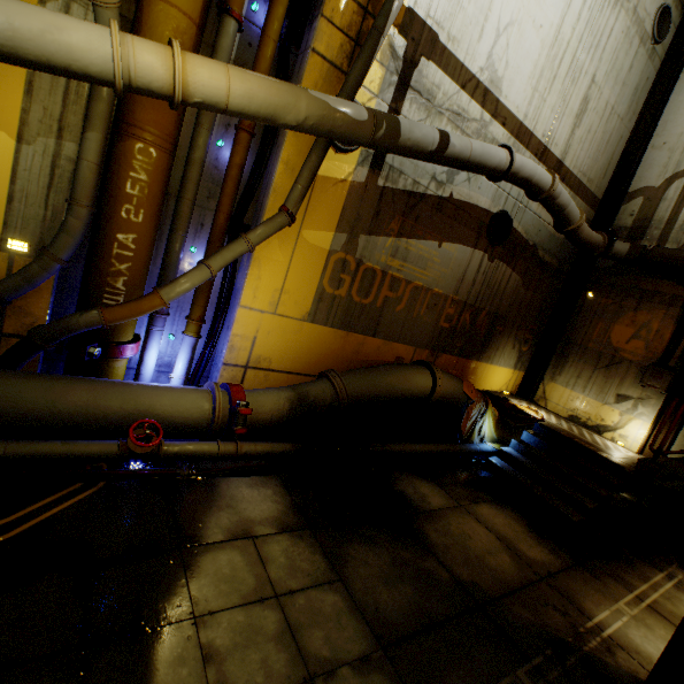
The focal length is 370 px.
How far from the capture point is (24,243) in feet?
15.0

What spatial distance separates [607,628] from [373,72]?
8.61 meters

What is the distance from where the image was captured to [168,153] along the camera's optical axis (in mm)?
4923

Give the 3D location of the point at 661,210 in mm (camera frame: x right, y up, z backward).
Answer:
(8414, 3456, -9556)

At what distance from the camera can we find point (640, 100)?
10.0 meters

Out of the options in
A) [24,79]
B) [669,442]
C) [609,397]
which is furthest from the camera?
[609,397]

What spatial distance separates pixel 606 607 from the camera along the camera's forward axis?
4.85 meters

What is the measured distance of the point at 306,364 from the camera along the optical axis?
23.9 feet

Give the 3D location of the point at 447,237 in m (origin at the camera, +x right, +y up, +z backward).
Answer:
(2.34, 2.31, -8.09)

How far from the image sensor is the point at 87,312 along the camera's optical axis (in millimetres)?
4642

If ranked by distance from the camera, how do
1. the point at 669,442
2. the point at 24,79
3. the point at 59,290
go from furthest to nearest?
the point at 669,442
the point at 59,290
the point at 24,79

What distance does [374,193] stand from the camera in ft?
22.4

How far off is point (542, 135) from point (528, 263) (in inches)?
120

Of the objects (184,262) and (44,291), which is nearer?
(44,291)

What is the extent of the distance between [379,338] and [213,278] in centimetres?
386

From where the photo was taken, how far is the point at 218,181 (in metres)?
5.88

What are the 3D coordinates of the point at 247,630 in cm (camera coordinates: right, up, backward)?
(-79, -242, -308)

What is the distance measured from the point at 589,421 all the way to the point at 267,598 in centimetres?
1008

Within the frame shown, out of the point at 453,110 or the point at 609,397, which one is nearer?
the point at 453,110

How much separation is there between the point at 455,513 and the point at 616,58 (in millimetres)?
11351

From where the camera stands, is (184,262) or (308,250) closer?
(184,262)

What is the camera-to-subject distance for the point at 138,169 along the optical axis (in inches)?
186

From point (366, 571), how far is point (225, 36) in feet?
22.9
